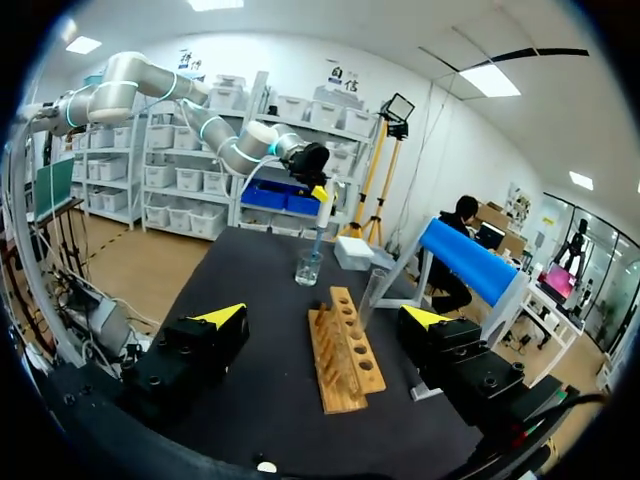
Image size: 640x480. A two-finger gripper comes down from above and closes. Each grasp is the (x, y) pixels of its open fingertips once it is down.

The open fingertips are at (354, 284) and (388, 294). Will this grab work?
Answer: Yes

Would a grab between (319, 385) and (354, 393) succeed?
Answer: No

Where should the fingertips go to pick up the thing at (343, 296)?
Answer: [[341, 284], [391, 292]]

